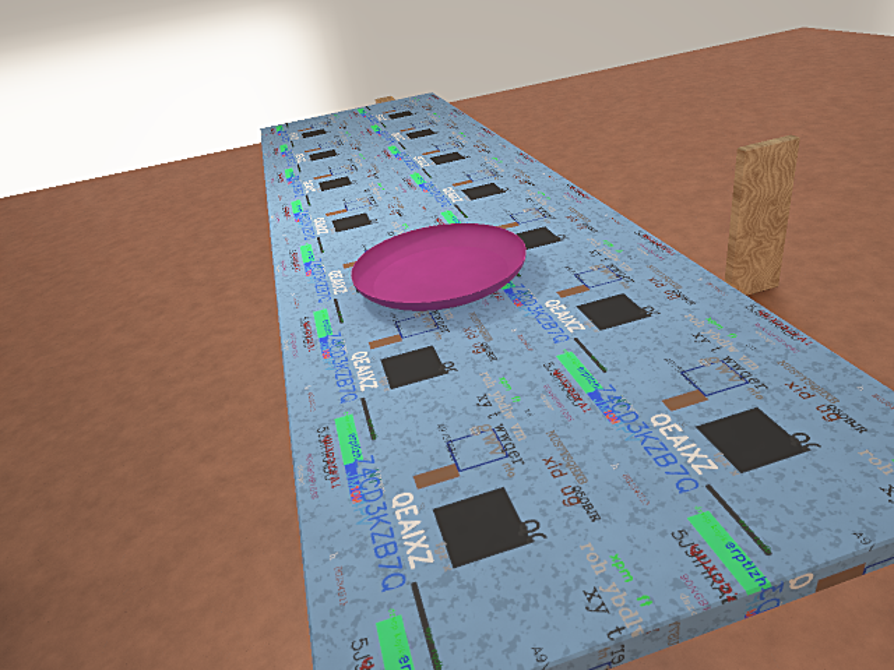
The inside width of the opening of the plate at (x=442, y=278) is 23.4 centimeters.
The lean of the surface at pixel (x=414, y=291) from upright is 90 deg.
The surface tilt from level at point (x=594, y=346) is 0 deg.
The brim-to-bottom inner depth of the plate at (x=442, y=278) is 2.6 centimeters.
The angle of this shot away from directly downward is 58 deg.
